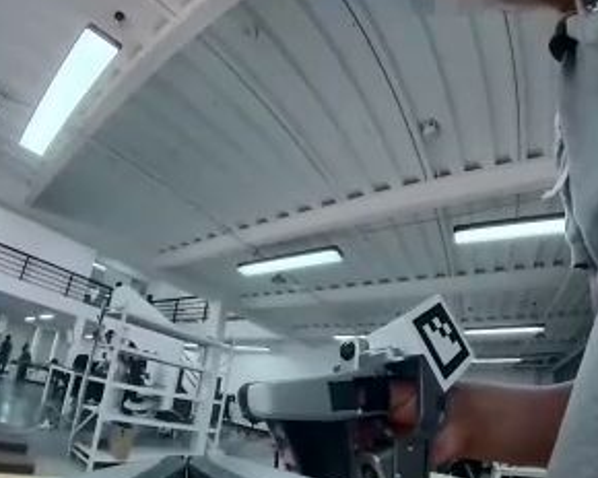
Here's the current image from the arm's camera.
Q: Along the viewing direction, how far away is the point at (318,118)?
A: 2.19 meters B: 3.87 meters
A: A
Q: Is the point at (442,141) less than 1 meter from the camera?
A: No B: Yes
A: A
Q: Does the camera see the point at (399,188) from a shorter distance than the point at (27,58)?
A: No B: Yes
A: A
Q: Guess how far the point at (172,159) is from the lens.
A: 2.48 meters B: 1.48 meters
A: A
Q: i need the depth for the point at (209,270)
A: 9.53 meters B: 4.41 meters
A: B
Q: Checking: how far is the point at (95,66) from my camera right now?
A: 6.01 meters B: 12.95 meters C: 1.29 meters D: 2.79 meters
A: C
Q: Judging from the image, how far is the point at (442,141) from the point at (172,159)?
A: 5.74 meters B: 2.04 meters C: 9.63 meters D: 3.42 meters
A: B
